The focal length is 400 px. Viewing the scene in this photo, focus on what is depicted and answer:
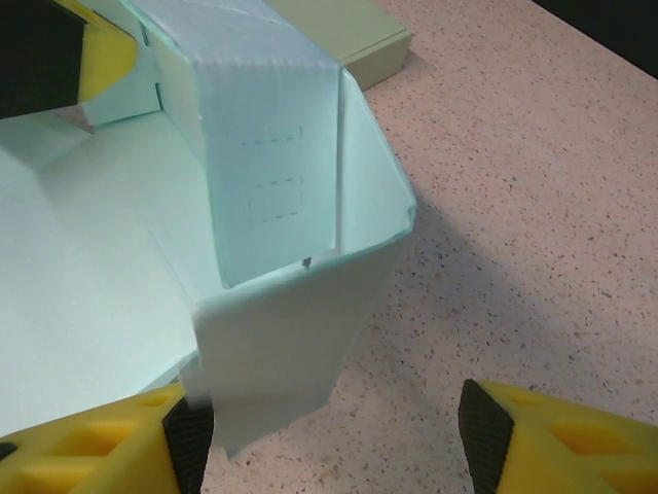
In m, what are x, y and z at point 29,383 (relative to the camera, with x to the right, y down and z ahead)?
(-0.120, 0.053, 0.159)

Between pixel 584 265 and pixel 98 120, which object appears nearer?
pixel 98 120

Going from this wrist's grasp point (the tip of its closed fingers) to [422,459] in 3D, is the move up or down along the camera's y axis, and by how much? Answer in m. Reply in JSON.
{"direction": "down", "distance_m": 0.076}

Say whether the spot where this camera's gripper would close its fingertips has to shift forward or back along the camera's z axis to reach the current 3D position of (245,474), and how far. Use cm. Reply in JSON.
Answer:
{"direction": "forward", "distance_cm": 10.6}

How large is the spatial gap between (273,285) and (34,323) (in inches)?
6.24

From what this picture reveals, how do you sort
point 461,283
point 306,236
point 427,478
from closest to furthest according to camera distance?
point 306,236 < point 427,478 < point 461,283

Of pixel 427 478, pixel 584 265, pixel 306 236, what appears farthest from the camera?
pixel 584 265

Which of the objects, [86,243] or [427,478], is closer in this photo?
[86,243]

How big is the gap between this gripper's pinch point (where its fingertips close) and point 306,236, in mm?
41

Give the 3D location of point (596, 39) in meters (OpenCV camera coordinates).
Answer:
(0.299, -0.237, 0.447)

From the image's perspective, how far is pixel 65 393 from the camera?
0.16 meters

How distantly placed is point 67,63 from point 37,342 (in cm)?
11.6

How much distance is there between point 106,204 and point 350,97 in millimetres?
157

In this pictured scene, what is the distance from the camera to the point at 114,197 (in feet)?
0.65

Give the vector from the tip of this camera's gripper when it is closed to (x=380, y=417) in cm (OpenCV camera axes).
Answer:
(2.6, 5.7, 12.8)

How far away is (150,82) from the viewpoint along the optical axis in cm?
21.4

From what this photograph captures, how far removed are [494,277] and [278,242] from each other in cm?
21.6

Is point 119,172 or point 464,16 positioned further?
point 464,16

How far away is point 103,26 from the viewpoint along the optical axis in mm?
171

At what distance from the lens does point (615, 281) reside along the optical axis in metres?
0.29

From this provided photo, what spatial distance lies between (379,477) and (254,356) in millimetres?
163

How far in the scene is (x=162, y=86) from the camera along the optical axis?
8.44 inches

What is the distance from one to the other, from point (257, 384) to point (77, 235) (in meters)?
0.15

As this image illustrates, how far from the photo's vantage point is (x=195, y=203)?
0.20m

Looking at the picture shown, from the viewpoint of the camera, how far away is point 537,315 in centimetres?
26.4

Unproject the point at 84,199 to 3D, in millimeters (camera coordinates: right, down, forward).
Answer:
(-122, -26, 199)

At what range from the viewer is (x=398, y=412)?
223mm
